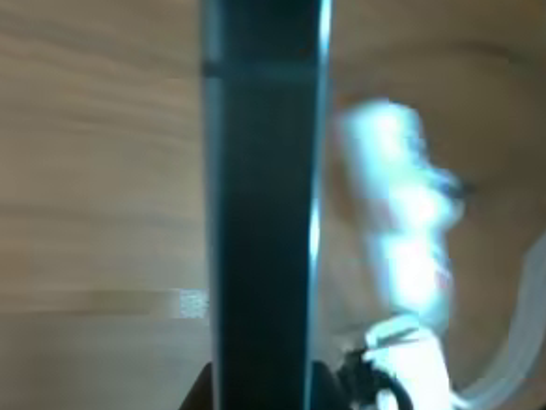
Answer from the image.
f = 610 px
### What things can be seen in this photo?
A dark vertical bar, blurry white objects, a pale curved strip, a brown surface

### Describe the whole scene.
The photo is very blurry, with a dark, shiny-edged bar running from top to bottom near the middle. Behind it is a brown surface that looks like wood. On the right are bright white objects, with something black near the bottom and a pale curved strip at the edge.

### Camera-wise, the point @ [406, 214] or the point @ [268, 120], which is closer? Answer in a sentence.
The point @ [268, 120] is the nearer one.

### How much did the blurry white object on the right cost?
Can't tell from the photo

